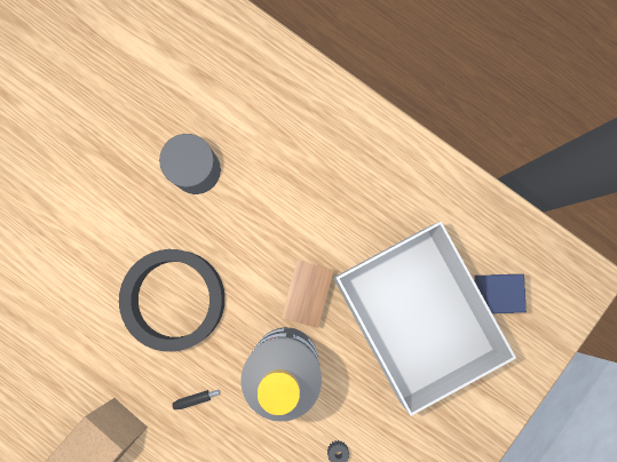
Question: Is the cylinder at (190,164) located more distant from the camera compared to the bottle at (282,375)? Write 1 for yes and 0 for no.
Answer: 1

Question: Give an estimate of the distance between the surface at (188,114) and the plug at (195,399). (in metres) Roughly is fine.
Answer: Somewhere around 0.29 metres.

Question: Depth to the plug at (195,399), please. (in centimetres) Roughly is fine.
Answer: Maybe 53 centimetres.

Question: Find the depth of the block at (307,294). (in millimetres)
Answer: The camera is 526 millimetres from the block at (307,294).

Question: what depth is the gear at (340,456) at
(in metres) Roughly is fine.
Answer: Somewhere near 0.53 metres.

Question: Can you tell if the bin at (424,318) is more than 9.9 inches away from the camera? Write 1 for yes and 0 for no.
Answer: 1

